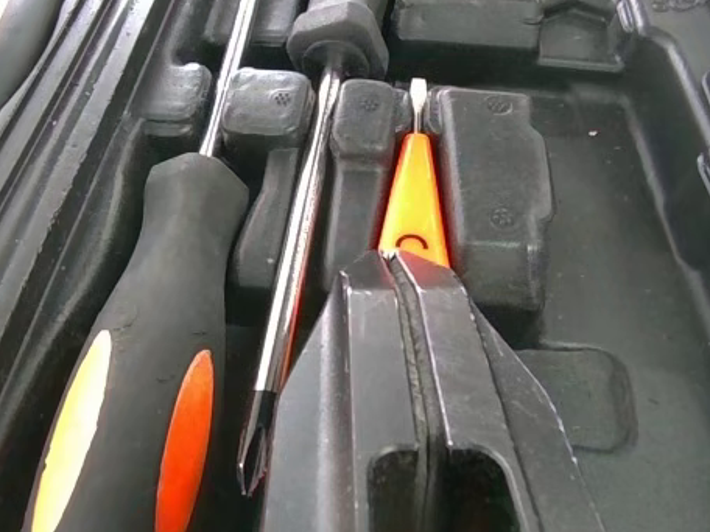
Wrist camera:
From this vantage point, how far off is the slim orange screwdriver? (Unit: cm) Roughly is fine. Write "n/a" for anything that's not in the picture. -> The camera is 11 centimeters from the slim orange screwdriver.
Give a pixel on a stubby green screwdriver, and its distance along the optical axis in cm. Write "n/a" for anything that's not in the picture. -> n/a
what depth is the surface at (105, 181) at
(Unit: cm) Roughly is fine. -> Close to 11 centimeters.
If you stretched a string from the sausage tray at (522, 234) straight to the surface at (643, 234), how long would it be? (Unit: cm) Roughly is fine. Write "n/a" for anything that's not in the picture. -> n/a
